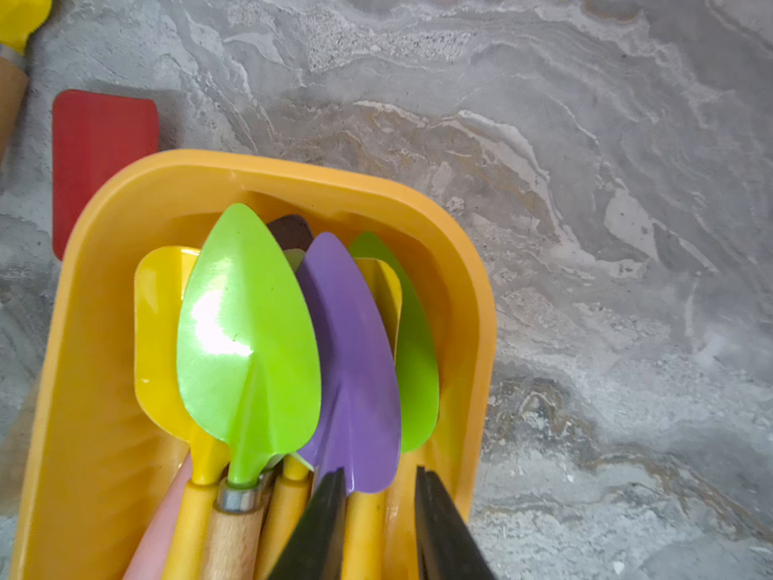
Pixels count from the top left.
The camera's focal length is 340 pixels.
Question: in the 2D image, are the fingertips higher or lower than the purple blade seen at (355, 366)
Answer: lower

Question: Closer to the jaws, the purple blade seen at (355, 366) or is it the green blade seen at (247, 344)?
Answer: the purple blade

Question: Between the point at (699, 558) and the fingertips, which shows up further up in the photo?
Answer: the fingertips

